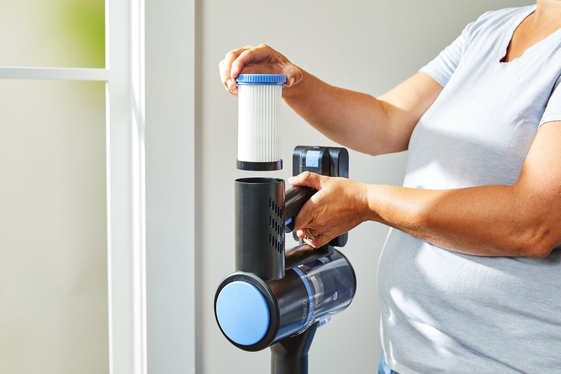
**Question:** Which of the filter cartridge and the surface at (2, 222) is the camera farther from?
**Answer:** The surface at (2, 222) is farther.

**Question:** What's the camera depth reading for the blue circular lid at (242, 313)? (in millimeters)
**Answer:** Somewhere near 875 mm.

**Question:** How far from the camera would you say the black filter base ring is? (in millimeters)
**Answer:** It's about 862 mm away.

